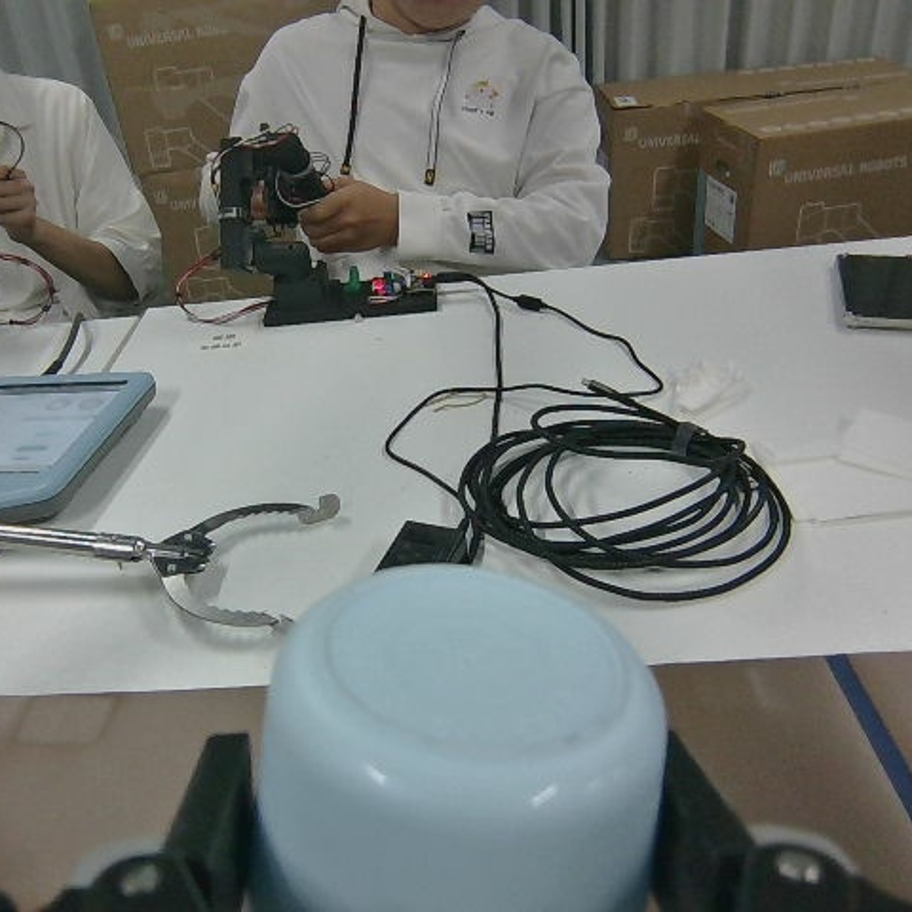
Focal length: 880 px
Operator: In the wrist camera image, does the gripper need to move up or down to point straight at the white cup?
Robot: Up
